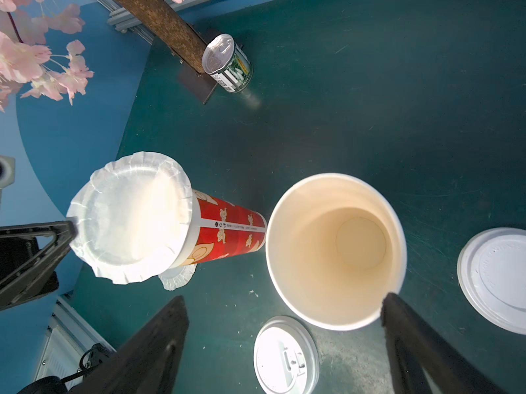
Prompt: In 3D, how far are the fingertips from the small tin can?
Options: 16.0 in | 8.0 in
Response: 16.0 in

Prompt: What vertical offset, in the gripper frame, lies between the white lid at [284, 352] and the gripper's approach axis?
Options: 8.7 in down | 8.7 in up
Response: 8.7 in down

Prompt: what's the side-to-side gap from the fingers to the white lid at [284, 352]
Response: 0.2 in right.

